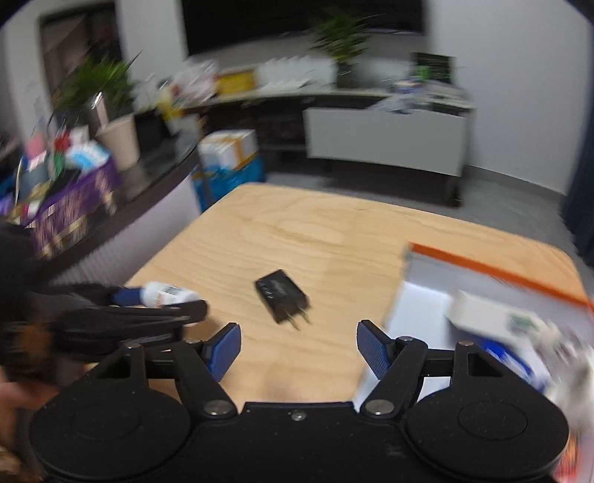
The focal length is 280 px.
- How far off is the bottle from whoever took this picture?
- about 21.1 cm
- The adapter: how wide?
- about 3.5 cm
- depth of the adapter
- about 24.5 cm
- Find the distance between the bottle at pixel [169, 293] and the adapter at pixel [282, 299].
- about 9.9 cm
